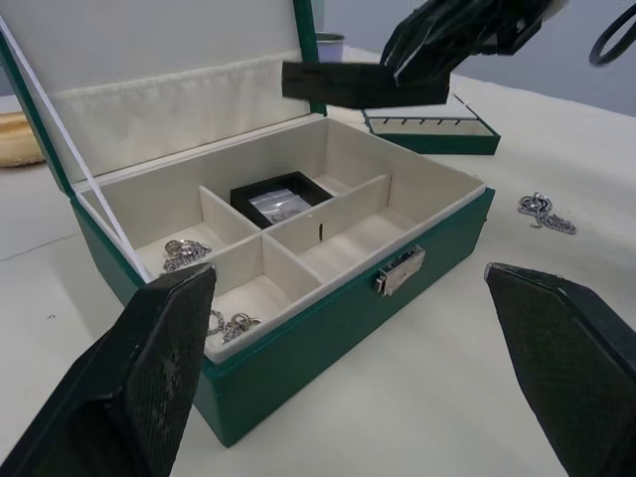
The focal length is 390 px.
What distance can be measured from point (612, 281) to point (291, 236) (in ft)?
0.788

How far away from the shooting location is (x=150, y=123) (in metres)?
0.277

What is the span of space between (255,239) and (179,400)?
0.175 m

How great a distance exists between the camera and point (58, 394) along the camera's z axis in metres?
0.057

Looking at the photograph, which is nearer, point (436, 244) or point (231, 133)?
point (436, 244)

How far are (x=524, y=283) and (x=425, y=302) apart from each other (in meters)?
0.186

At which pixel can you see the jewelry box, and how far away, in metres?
(298,328), 0.169 metres

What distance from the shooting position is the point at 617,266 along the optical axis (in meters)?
0.301

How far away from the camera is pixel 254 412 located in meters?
0.181

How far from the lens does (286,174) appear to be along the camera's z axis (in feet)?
1.120

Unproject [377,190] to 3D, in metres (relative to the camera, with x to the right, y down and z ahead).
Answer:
(0.048, -0.040, 0.319)

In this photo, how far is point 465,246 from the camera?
0.283 m

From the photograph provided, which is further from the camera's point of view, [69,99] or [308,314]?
[69,99]

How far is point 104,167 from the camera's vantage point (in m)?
0.264

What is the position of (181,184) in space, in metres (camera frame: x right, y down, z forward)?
(-0.101, -0.040, 0.286)

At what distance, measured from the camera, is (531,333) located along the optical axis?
82 mm

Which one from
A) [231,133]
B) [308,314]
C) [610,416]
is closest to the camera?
[610,416]

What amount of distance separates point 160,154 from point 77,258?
0.096 m
